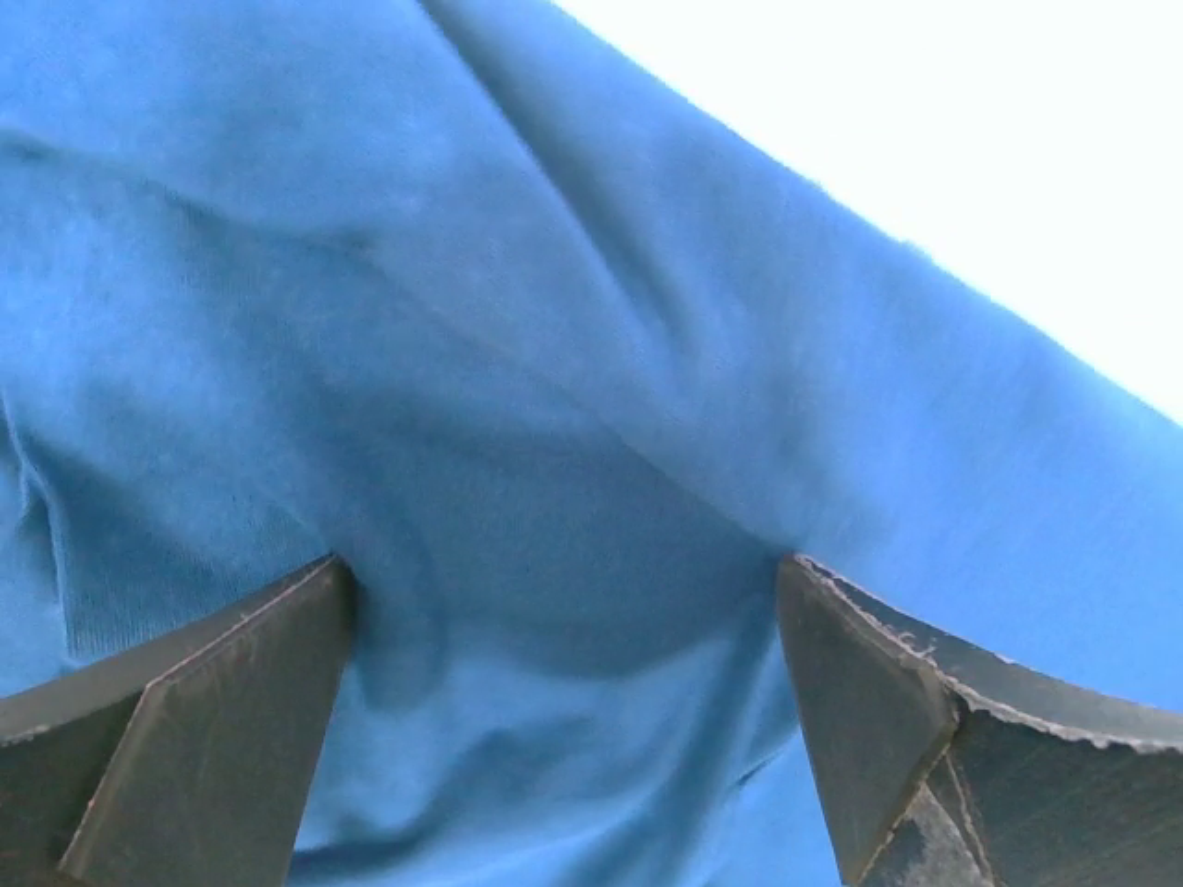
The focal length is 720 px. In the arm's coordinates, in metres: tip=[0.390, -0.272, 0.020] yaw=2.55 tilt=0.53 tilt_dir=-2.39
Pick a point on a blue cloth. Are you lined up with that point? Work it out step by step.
Blue cloth: at (403, 287)
Where the gripper would land: (563, 568)
Offset right in the image ≈ -0.028 m
Offset up in the image ≈ 0.057 m
Image right, in the arm's axes = (cos(yaw), sin(yaw)) = (cos(2.55), sin(2.55)) = (-0.830, 0.558)
Image up, in the arm's axes = (-sin(yaw), cos(yaw)) = (-0.558, -0.830)
Move = offset right × image right + offset up × image up = -0.028 × (-0.830, 0.558) + 0.057 × (-0.558, -0.830) = (-0.009, -0.063) m
Goal = tip + move = (0.390, -0.272) + (-0.009, -0.063) = (0.381, -0.335) m
Distance to move = √((-0.009)² + (-0.063)²) = 0.064 m
Lined up (within 0.02 m)? 0.064 ≥ 0.02, so no
